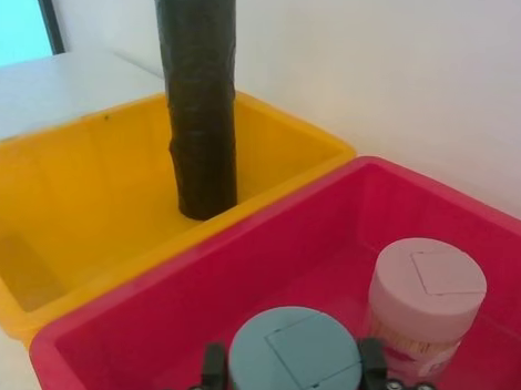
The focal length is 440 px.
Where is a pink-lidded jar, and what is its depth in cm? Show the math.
Position in the image: (428, 286)
Endpoints: (370, 287), (467, 331)
Size in pixels = sqrt((467 - 370)^2 + (331 - 287)^2) = 107 px
True size ≈ 4.7 cm
Depth = focal length * true size / size in pixels = 440 * 4.7 / 107 = 19.3 cm
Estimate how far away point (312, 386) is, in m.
0.16
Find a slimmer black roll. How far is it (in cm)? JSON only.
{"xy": [196, 20], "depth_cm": 24.9}
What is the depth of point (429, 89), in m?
0.33
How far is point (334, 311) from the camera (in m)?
0.28
